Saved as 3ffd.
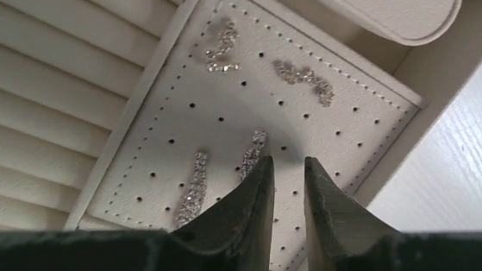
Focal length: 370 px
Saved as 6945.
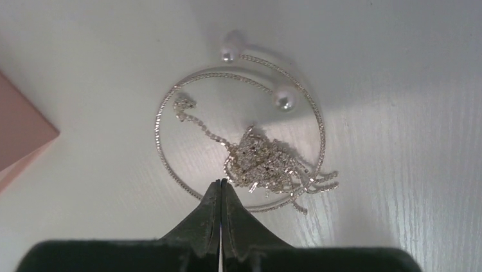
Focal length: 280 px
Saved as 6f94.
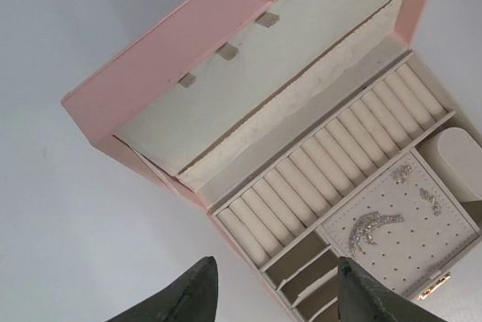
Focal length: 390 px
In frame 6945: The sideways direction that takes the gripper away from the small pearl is left.
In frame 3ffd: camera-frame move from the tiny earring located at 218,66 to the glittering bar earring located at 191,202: 1.5 cm to the left, 5.2 cm down and 2.4 cm forward
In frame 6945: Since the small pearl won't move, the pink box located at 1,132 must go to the right in the image to meet it.
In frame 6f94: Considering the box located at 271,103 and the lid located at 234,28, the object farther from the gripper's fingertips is the box.
